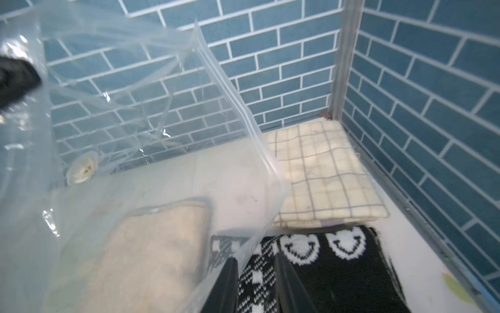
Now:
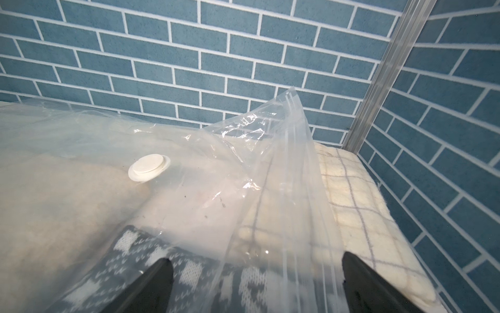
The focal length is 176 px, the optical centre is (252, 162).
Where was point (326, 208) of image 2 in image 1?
[318, 183]
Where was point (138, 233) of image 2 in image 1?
[219, 239]
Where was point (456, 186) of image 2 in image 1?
[407, 131]
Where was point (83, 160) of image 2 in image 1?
[165, 208]
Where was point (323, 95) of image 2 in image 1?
[299, 77]
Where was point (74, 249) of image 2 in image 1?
[197, 257]
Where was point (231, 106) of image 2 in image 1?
[230, 117]
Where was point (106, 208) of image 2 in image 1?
[197, 232]
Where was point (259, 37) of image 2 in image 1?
[233, 61]
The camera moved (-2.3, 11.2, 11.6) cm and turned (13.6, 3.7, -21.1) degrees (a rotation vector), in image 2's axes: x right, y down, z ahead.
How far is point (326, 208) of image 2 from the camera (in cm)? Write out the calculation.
In image 1: (318, 183)
Lens distortion: small
With the camera's turn undone = (318, 183) rotated by (-13.6, -3.7, 21.1) degrees = (289, 248)
Shift in y = 248 − 208 = 40 px
Pixels from centre = 248 − 162 = 86 px
Depth = (focal length × move down − pixels from centre × move ahead) / shift = (176 × 11.2 − 86 × 11.6) / 40 = (1971.2 − 997.6) / 40 = 973.6 / 40 = 24.3 cm
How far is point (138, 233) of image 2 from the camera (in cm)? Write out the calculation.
In image 1: (219, 239)
Lens distortion: small, but non-square pixels can throw off triangulation
Depth by eye ≈ 18.4 cm
